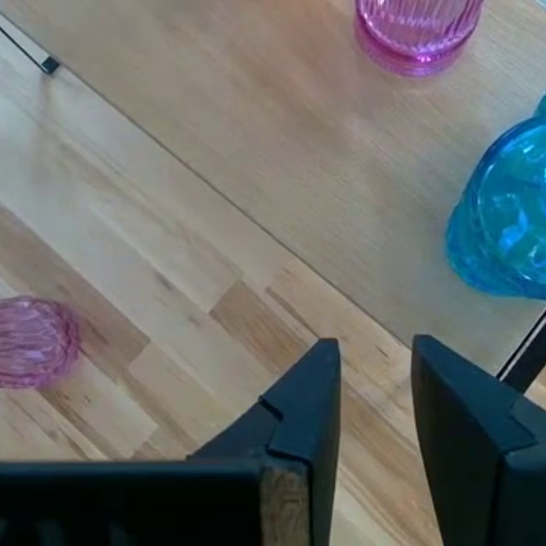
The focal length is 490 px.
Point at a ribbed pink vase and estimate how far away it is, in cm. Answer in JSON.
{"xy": [413, 31], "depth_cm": 23.8}
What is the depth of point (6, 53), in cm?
41.6
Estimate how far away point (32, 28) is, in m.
0.265
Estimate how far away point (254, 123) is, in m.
0.261
